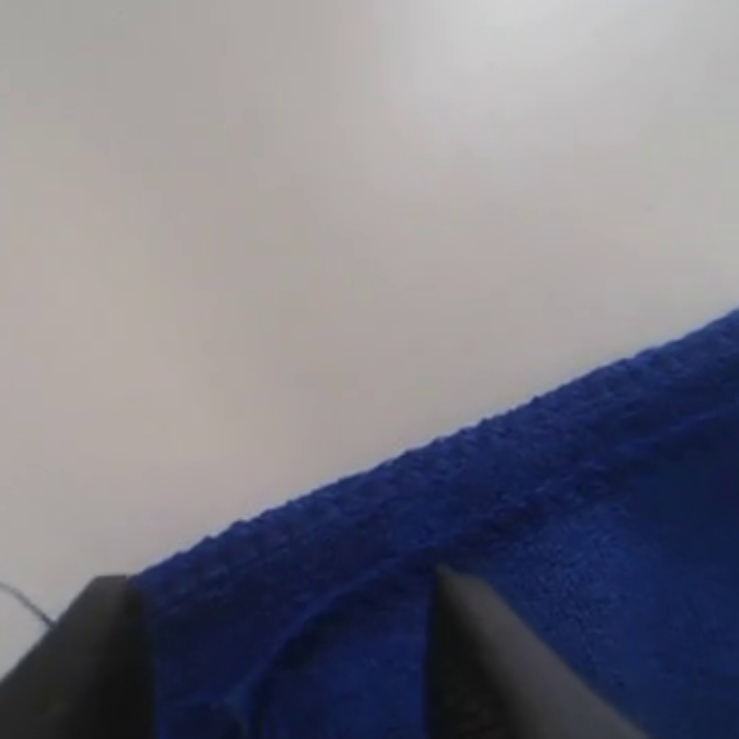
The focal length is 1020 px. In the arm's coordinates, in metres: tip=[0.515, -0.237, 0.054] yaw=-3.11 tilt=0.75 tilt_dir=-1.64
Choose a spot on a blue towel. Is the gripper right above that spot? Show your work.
Blue towel: at (704, 516)
Going straight down, the gripper lands at: (266, 671)
Error right in the image ≈ 0.068 m
Error up in the image ≈ 0.024 m
Image right, in the arm's axes = (cos(yaw), sin(yaw)) = (cos(-3.11), sin(-3.11)) = (-1.000, -0.032)
Image up, in the arm's axes = (-sin(yaw), cos(yaw)) = (0.032, -1.000)
Move = error right * image right + error up * image up = 0.068 * (-1.000, -0.032) + 0.024 * (0.032, -1.000) = (-0.067, -0.026) m
Target = tip + move = (0.515, -0.237) + (-0.067, -0.026) = (0.448, -0.263) m
Distance to move = sqrt((-0.067)^2 + (-0.026)^2) = 0.072 m
Lined up (within 0.02 m)? 0.072 >= 0.02, so no
